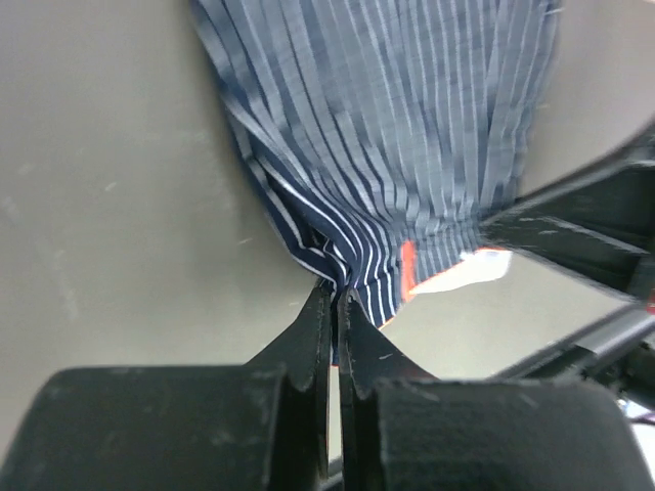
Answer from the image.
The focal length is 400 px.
Range to the spot at 231,248?
=> 158 mm
In this picture, how far from the camera is the spot at 235,47?
=> 134 mm
As seen in the photo, which lies farther from the camera: the spot at 494,427 or the spot at 230,326?
=> The spot at 230,326
Tell me which of the spot at 442,294 and the spot at 286,121 is more distant from the lens.
=> The spot at 442,294
Calculate the distance from the spot at 235,47 to the spot at 231,248.
=> 72 mm
What's the camera's distance to the spot at 462,425?
=> 31 mm
What's the as-the-crow-flies distance from the spot at 494,427 to the spot at 286,121?
=> 139 mm
